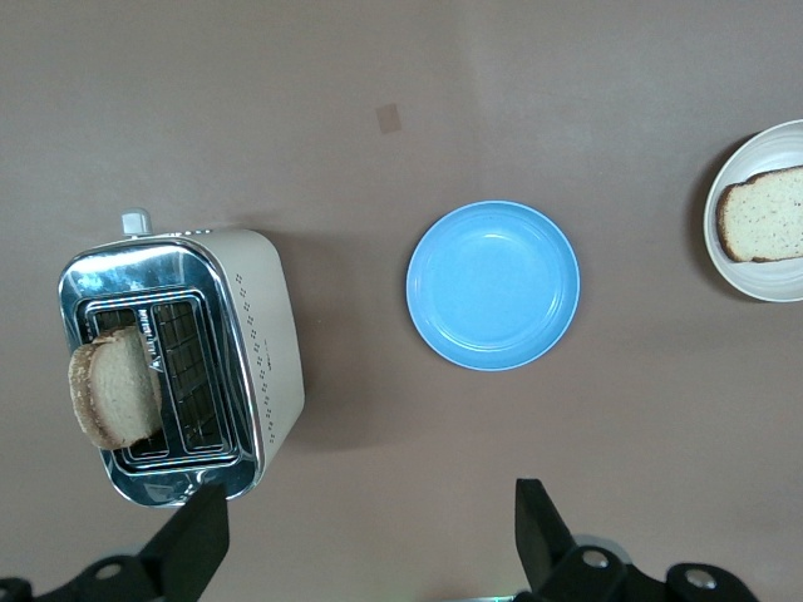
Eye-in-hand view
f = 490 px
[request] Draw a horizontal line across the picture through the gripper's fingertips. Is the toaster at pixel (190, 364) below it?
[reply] no
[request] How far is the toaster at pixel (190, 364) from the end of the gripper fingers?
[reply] 13.9 in
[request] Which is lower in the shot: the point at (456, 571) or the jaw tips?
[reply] the point at (456, 571)
